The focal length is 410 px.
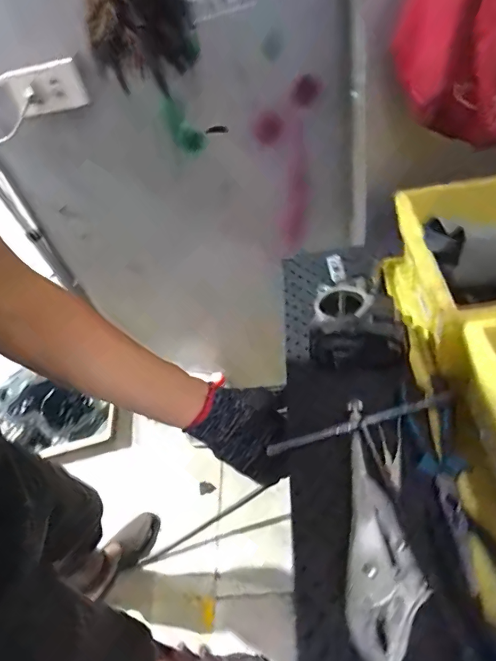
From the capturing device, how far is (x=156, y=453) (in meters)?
1.33

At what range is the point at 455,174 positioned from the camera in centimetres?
50.2

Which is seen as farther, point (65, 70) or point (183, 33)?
point (65, 70)

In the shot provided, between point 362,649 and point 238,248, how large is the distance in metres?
0.77

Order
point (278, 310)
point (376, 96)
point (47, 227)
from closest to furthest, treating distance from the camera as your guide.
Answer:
point (376, 96) → point (47, 227) → point (278, 310)

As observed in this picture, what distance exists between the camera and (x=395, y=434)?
0.39 meters

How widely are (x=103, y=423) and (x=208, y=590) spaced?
2.037ft

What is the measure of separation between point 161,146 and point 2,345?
59.6cm

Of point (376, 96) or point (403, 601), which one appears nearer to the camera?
point (403, 601)

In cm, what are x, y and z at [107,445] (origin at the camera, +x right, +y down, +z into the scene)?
(-46.3, 37.8, 134.9)

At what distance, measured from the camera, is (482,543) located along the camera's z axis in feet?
1.07

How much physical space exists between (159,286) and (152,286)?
0.02 meters

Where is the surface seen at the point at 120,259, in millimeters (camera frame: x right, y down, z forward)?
(-329, -184, 1055)

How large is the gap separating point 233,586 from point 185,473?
343 millimetres

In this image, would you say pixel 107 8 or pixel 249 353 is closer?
pixel 107 8

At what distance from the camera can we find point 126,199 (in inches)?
38.28

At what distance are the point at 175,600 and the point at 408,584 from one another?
93.4cm

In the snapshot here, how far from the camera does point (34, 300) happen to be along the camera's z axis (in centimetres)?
37.1

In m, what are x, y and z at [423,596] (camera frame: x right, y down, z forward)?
(0.131, 0.199, 0.307)

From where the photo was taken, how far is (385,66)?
49.2cm

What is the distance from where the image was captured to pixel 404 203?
1.504 feet

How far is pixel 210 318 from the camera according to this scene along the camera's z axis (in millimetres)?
1066

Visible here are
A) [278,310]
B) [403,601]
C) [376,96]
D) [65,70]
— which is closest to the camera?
[403,601]
